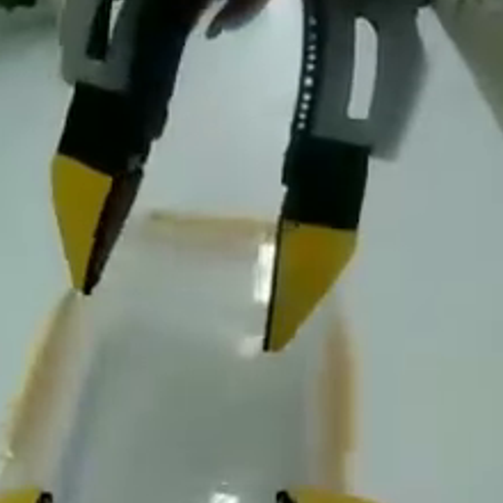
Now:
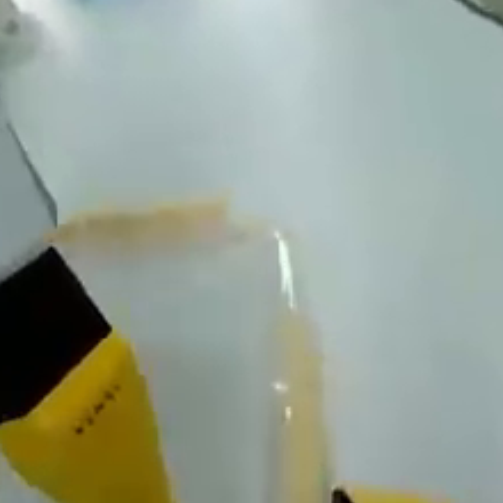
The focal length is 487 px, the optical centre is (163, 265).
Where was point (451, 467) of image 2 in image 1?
[396, 487]
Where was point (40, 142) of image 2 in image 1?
hidden
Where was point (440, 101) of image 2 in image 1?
[448, 208]
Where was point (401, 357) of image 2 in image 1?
[374, 395]
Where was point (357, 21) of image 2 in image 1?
hidden
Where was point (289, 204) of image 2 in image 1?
hidden
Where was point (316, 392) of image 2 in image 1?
[305, 403]
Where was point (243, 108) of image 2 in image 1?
hidden
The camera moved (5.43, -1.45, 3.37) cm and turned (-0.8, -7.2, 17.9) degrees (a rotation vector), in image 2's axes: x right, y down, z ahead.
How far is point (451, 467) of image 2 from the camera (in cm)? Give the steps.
In image 1: (396, 487)
Lens distortion: too large to triangulate
Depth by eye ≈ 14.6 cm
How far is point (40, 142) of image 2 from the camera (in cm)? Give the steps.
In image 1: hidden, so can't triangulate
Depth by eye ≈ 37.5 cm
